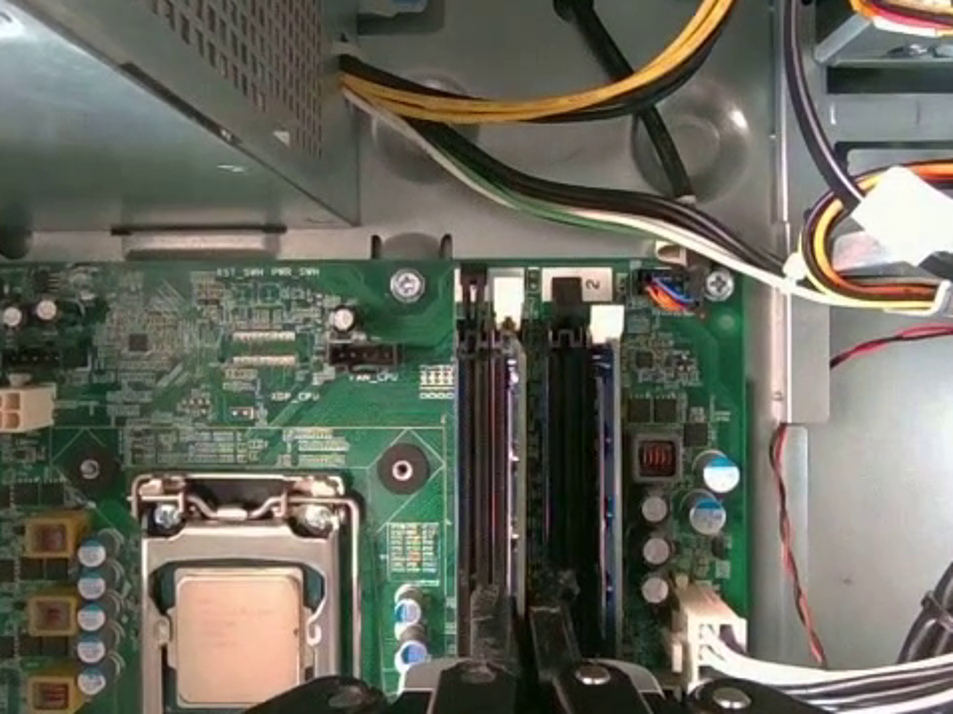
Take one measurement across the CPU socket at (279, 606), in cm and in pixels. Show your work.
Physical span ≈ 5.1 cm
Edges: (139, 613), (360, 603)
Span in pixels = √((360 − 139)² + (613 − 603)²) = 221 px
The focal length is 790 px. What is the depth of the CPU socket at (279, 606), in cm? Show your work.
Depth = focal length × physical span / span in pixels = 790 × 5.1 / 221 = 18.2 cm
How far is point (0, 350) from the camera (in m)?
0.189
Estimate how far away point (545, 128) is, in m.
0.192
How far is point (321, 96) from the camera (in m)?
0.157
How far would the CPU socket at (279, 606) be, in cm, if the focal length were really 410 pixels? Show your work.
Depth = focal length × physical span / span in pixels = 410 × 5.1 / 221 = 9.5 cm
